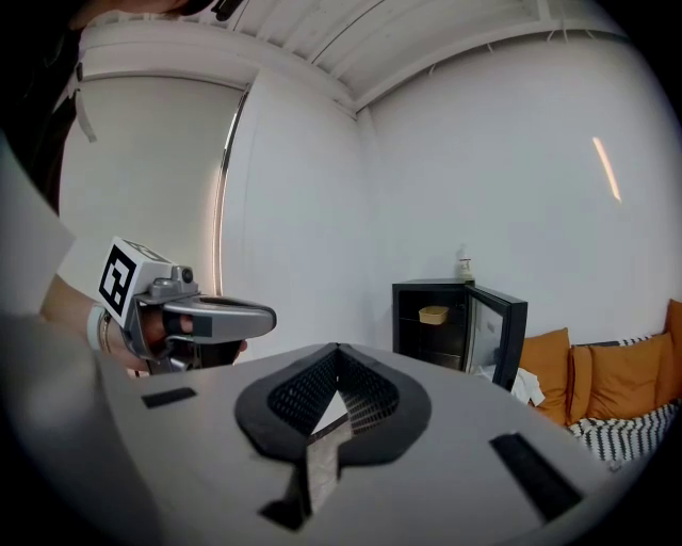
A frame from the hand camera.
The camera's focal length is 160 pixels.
What's the length of the vector from the spot at (341,214) to the spot at (335,127), in centimeters?
=> 79.9
Is the separation between the spot at (335,127) and the camera under 68 centimetres? (Y/N)
=> N
Compute the depth of the spot at (431,287) in camera coordinates. Answer in centimeters.
=> 65.9
The spot at (464,282) or the spot at (464,342), farther from camera?
=> spot at (464,282)
Work out how far the spot at (341,214) is from the camera's viewpoint. Answer in centimeters.
=> 105.1
is the spot at (464,286) closer than 90 centimetres to the camera
(Y/N)
=> Y
